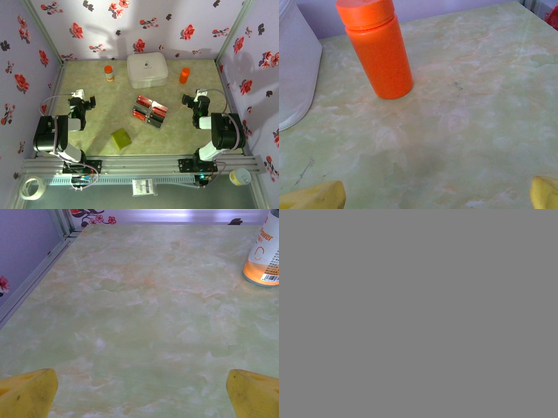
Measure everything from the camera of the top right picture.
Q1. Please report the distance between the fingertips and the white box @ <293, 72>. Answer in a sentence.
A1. From the end effector fingertips to the white box @ <293, 72> it is 23.3 cm.

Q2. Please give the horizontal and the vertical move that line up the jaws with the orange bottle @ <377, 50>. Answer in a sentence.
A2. Depth aside, aligning with the orange bottle @ <377, 50> needs a move of 5.7 cm left and 5.3 cm up.

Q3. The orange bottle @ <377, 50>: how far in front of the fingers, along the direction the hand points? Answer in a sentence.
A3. Along the tool axis, the orange bottle @ <377, 50> sits beyond the tool tip by 12.3 cm.

